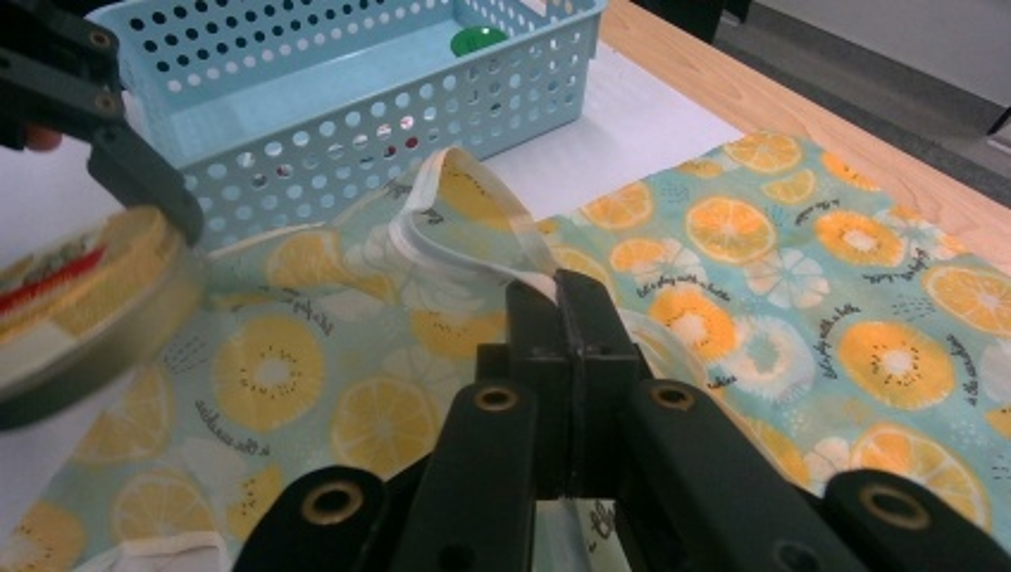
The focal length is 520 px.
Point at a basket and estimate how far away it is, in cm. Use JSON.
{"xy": [299, 94], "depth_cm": 41.8}
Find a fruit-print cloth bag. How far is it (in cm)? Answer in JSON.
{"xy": [838, 311], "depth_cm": 26.3}
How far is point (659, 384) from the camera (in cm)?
7.6
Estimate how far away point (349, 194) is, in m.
0.32
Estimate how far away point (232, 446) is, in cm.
22.3
